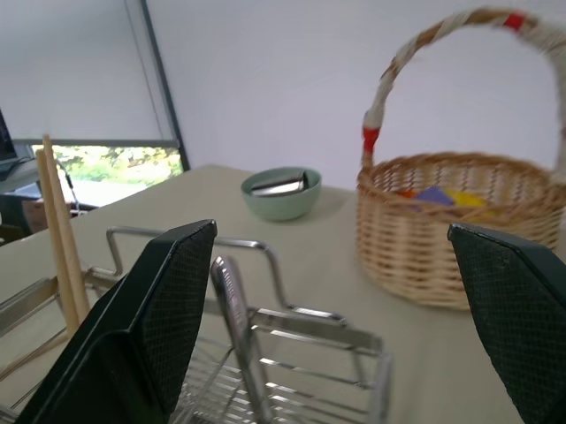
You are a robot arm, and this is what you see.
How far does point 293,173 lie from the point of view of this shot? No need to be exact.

Somewhere near 57 centimeters.

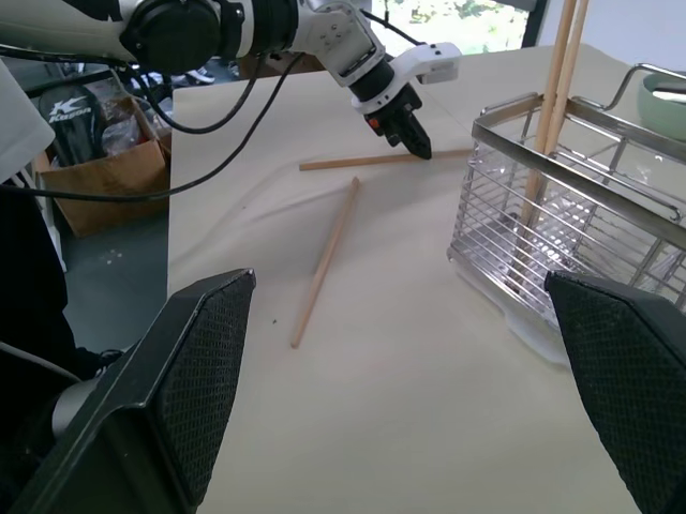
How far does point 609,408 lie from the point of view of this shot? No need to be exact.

Somewhere near 8 centimeters.

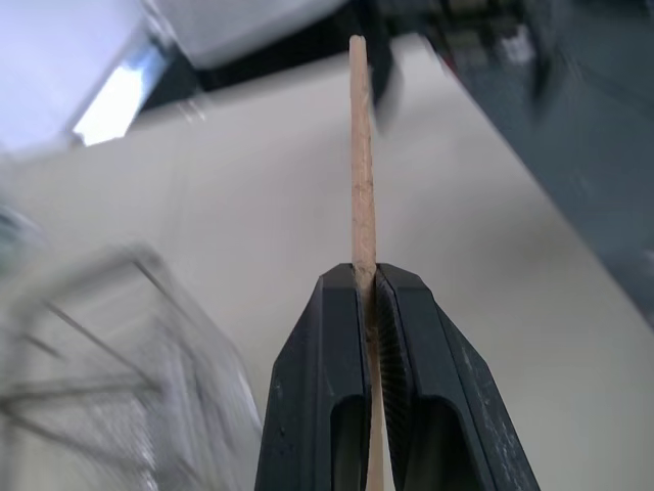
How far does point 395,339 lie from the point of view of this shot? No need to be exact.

Somewhere near 7 centimeters.

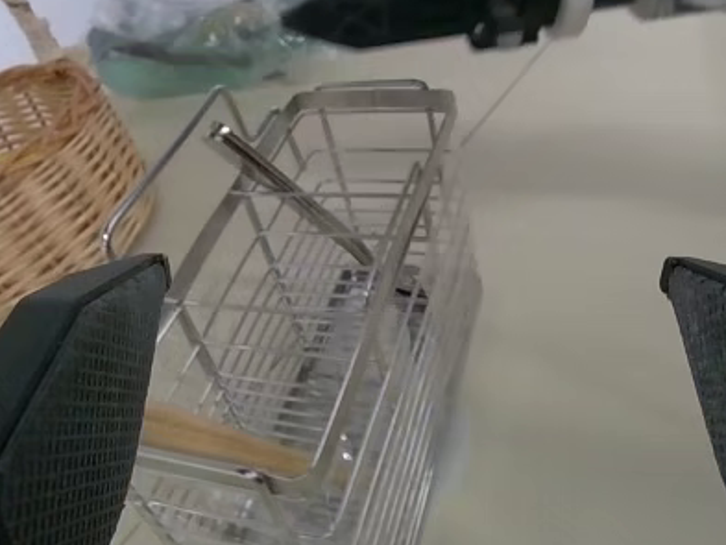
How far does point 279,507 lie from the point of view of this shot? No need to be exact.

Somewhere near 19 centimeters.

